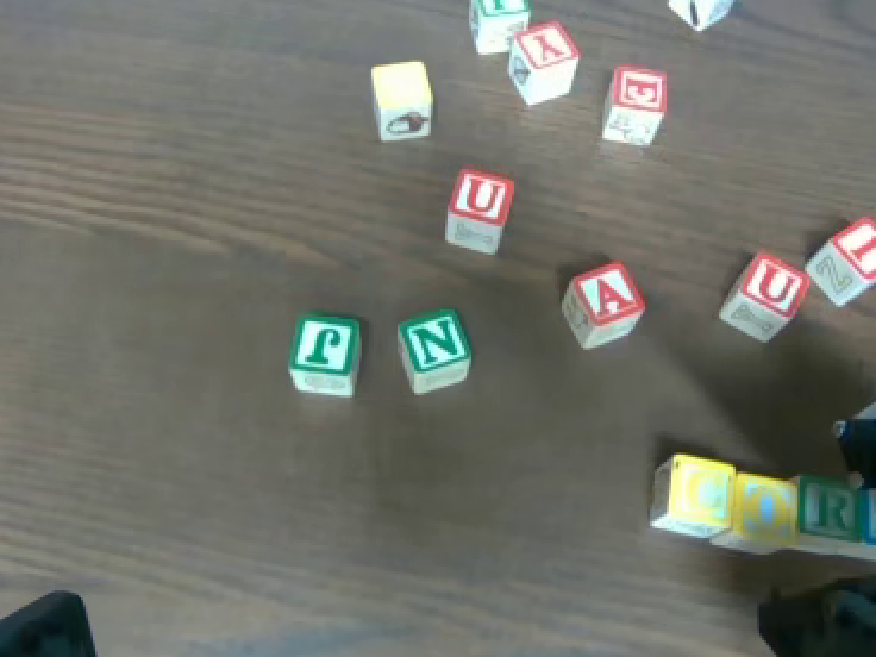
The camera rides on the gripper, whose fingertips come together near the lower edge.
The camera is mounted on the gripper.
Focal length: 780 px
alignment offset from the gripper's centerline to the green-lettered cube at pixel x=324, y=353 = Left by 57 mm, then down by 87 mm.
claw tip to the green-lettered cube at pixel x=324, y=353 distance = 286 mm.
